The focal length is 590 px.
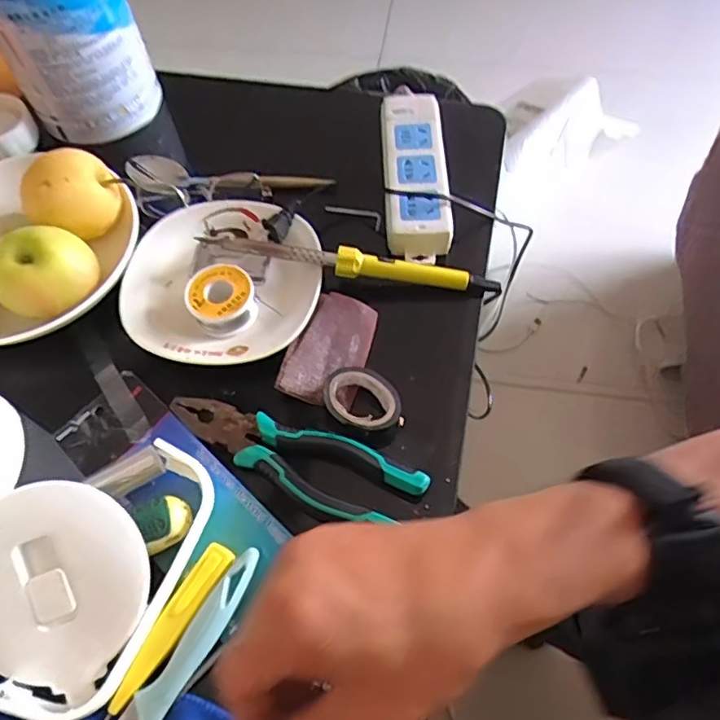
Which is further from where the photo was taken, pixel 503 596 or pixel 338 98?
pixel 338 98

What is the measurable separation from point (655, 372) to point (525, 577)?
0.80 meters

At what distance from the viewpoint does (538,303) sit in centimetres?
98.1

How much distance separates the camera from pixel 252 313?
0.48m

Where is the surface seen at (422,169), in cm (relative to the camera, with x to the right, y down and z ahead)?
(5.5, -16.9, 52.0)

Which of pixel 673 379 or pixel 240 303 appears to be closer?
pixel 240 303

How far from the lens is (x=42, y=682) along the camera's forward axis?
1.142ft

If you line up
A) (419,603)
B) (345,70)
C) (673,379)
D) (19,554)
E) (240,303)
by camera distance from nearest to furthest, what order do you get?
(419,603)
(19,554)
(240,303)
(673,379)
(345,70)

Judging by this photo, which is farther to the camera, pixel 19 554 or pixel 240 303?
pixel 240 303

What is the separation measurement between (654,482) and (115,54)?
545mm

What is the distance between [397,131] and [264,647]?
461 millimetres

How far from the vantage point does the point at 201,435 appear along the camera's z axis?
16.93 inches

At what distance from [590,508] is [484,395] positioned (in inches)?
13.97

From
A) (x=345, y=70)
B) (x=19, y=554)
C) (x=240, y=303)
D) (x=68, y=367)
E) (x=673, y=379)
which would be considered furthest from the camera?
(x=345, y=70)

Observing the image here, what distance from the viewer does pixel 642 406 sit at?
0.87m

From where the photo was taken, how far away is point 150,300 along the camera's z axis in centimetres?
48.3

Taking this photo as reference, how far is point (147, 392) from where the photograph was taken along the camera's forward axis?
450 millimetres

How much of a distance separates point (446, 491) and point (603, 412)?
56.4cm

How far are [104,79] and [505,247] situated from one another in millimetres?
637

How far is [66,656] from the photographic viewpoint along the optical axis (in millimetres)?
350

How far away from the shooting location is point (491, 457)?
909mm

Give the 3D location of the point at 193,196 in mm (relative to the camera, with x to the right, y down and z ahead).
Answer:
(-152, -149, 537)

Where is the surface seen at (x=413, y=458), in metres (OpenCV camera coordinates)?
(0.039, 0.073, 0.432)
